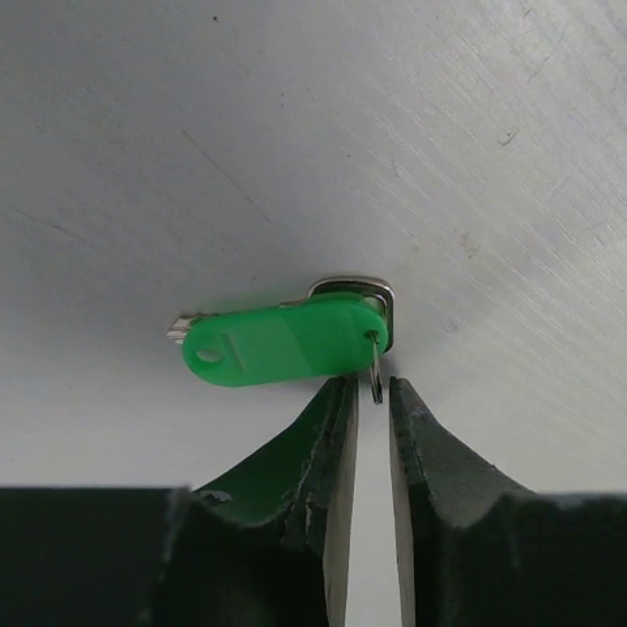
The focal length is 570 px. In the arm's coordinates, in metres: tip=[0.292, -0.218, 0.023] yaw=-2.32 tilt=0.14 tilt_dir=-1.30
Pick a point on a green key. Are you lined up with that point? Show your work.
Green key: pixel (321, 336)
Going straight down, the gripper lands at: (371, 384)
Error right in the picture ≈ -0.010 m
Error up in the picture ≈ 0.024 m
Picture right, in the arm's axes = (cos(yaw), sin(yaw)) = (cos(-2.32), sin(-2.32)) = (-0.681, -0.732)
Picture up, in the arm's axes = (-sin(yaw), cos(yaw)) = (0.732, -0.681)
Move = error right * picture right + error up * picture up = -0.010 * (-0.681, -0.732) + 0.024 * (0.732, -0.681) = (0.024, -0.009) m
Goal = tip + move = (0.292, -0.218) + (0.024, -0.009) = (0.316, -0.227) m
Length of the move = sqrt(0.024^2 + (-0.009)^2) = 0.026 m
Lined up (within 0.02 m)? 0.026 >= 0.02, so no
